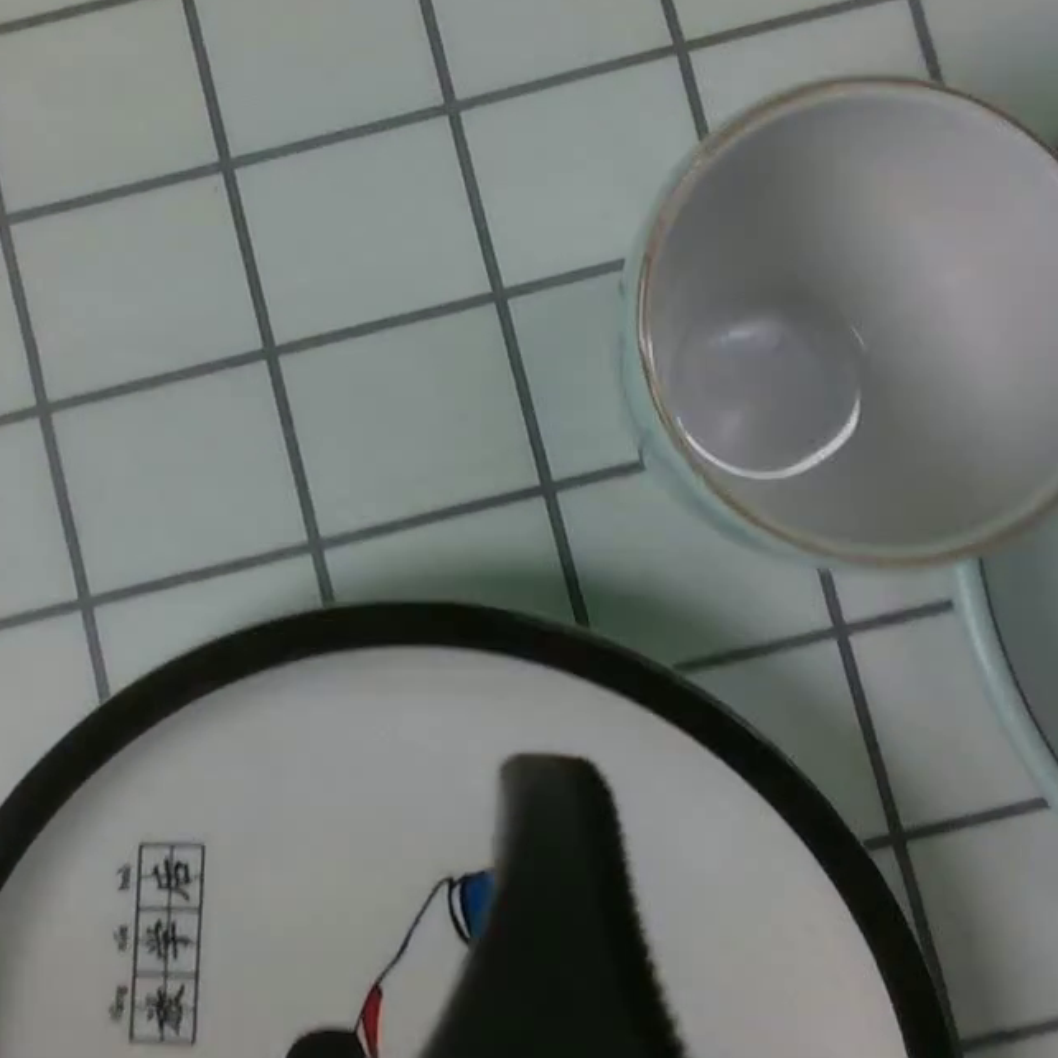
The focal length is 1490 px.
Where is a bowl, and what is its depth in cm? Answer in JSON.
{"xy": [875, 292], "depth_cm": 28.9}
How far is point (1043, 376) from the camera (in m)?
0.236
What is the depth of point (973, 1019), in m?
0.284
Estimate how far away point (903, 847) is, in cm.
28.8
